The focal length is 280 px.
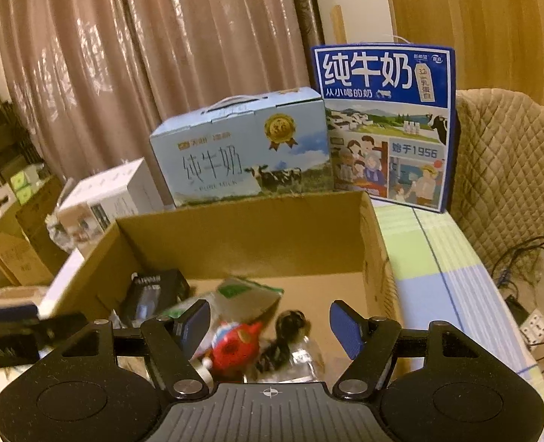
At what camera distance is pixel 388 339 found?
2.98 inches

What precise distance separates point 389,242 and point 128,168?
497 mm

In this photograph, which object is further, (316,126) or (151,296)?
(316,126)

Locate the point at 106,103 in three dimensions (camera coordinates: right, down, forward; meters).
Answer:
(-0.873, -0.638, 1.218)

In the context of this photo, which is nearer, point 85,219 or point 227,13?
point 85,219

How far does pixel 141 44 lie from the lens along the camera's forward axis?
3.379 feet

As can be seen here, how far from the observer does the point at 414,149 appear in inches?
15.55

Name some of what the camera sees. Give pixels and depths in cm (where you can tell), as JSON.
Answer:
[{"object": "black cord", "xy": [286, 329]}, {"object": "red toy", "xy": [235, 345], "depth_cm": 23.0}, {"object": "padded chair", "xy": [503, 165], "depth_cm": 44.5}]

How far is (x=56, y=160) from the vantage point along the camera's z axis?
54.43 inches

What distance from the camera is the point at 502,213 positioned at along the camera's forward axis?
512 mm

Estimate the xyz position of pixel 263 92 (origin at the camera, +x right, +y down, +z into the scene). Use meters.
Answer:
(-0.040, -0.597, 1.218)

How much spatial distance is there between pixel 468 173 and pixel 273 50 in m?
1.005

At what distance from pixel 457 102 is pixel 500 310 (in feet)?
1.206

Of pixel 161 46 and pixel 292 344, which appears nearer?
pixel 292 344

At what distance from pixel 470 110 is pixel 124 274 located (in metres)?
0.648

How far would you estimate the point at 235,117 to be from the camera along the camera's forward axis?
391mm

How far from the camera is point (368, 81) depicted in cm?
37.6

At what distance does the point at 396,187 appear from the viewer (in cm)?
45.3
